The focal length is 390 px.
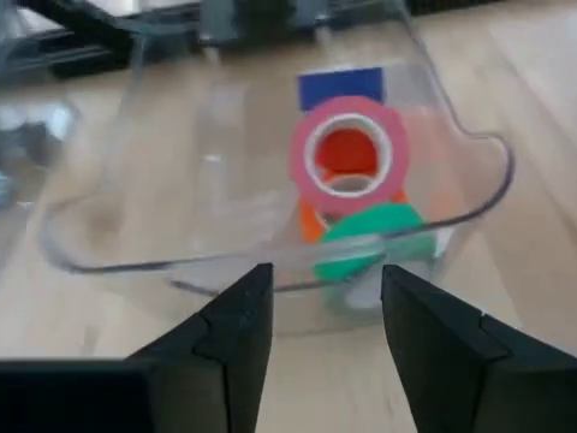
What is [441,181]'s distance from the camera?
10.09 inches

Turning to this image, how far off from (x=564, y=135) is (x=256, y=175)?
0.21 metres

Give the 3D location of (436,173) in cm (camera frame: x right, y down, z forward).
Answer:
(10.0, -2.9, 26.0)

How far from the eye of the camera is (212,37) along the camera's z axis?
36.2cm

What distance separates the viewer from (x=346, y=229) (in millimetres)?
183

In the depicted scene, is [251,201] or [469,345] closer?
[469,345]

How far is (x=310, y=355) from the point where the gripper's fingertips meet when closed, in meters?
0.11

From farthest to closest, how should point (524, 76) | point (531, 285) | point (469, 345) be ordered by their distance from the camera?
1. point (524, 76)
2. point (531, 285)
3. point (469, 345)

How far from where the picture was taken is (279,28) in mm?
362

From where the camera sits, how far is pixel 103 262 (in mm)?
262

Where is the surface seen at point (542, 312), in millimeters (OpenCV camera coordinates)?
(132, 49, 198)

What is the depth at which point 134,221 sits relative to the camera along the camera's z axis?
0.28 metres

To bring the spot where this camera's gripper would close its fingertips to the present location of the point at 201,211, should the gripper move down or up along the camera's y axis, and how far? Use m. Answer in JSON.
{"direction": "up", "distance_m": 0.022}

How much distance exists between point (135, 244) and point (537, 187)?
26.5 centimetres

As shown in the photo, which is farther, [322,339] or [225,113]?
[225,113]

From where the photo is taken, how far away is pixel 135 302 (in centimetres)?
24.0

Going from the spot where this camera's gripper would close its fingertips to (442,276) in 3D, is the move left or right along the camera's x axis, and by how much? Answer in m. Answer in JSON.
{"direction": "right", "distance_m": 0.075}

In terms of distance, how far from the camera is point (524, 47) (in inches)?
12.61

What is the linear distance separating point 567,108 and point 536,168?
0.216 feet

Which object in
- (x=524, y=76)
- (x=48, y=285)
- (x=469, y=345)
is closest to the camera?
(x=469, y=345)

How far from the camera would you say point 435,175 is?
26.0cm

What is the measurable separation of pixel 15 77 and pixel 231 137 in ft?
0.89

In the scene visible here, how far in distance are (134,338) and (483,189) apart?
233mm

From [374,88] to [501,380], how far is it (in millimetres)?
226

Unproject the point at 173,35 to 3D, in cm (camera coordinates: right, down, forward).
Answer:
(-11.1, -17.6, 37.8)

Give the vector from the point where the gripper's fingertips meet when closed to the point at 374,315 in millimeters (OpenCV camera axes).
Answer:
(34, 35, 101)

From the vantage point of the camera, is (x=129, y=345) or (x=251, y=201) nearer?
(x=129, y=345)
